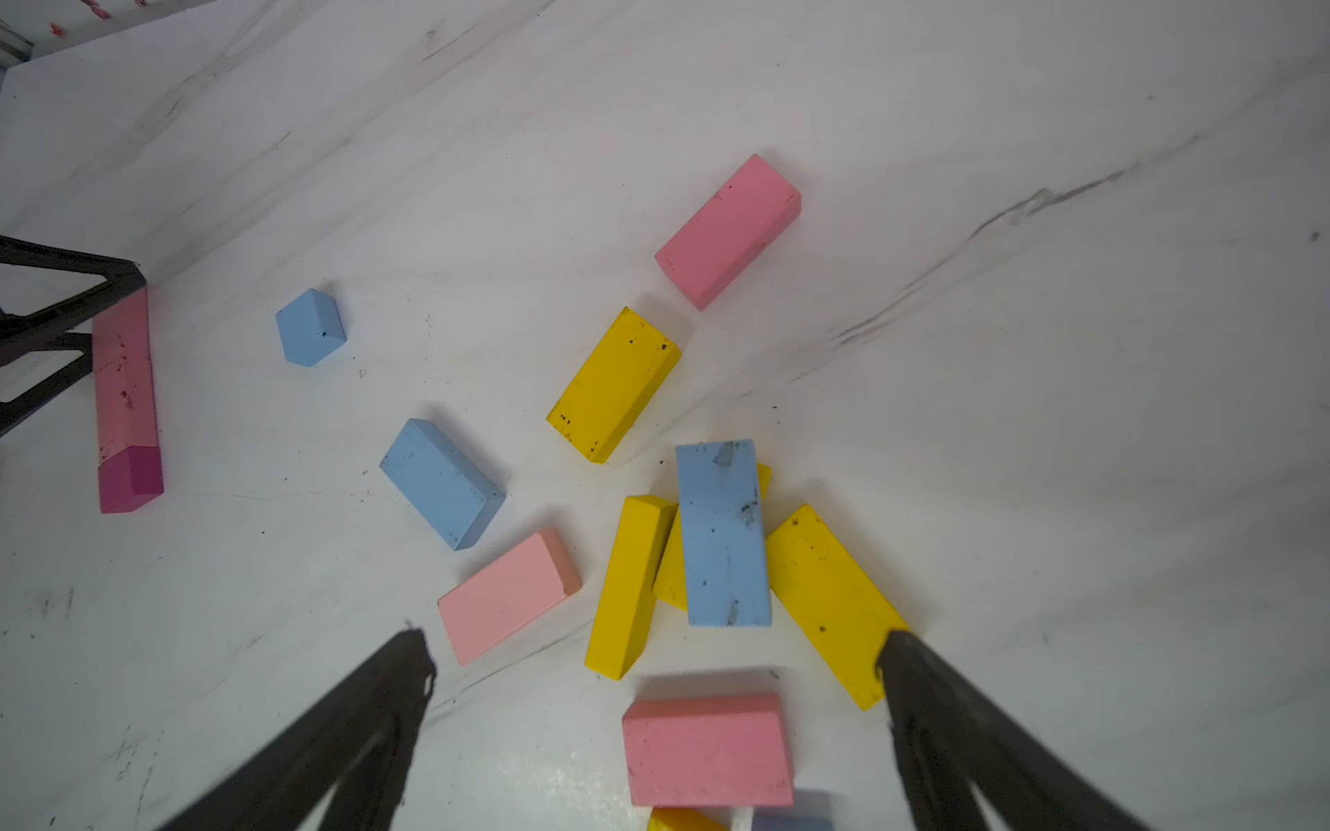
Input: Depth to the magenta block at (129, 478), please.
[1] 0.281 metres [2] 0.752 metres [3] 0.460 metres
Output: 1
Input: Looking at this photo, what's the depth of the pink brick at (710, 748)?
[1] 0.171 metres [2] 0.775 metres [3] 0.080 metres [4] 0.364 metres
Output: 1
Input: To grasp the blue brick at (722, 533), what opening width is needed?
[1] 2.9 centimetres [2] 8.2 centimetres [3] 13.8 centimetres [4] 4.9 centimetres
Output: 1
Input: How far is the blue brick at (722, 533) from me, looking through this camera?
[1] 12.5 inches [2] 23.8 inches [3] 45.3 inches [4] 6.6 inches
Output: 4
